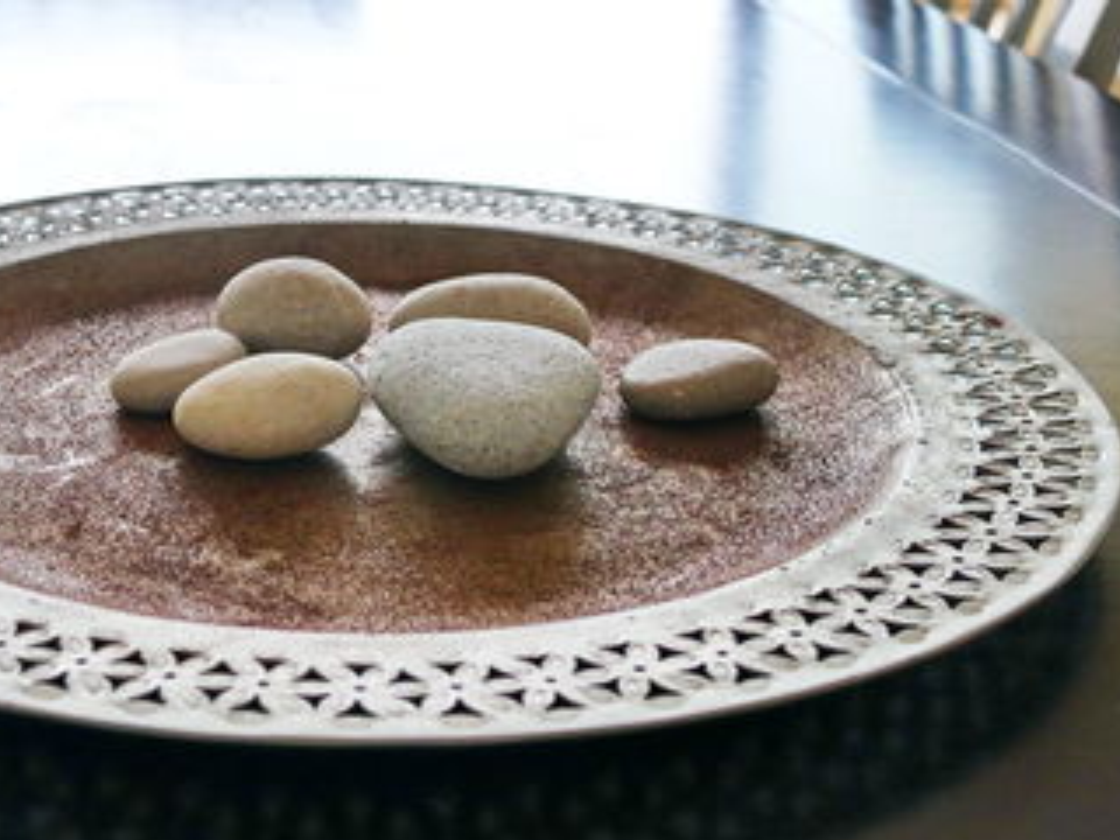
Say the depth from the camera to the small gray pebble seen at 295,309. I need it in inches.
It's roughly 31 inches from the lens.
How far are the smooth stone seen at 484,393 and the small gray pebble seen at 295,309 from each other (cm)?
That's roughly 10 centimeters.
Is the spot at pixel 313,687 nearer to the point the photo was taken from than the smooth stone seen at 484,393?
yep
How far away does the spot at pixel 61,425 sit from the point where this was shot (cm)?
The depth is 75 centimeters.
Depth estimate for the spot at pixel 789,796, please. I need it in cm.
Looks like 58 centimeters.
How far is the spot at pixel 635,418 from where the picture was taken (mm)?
It's about 752 millimeters away.
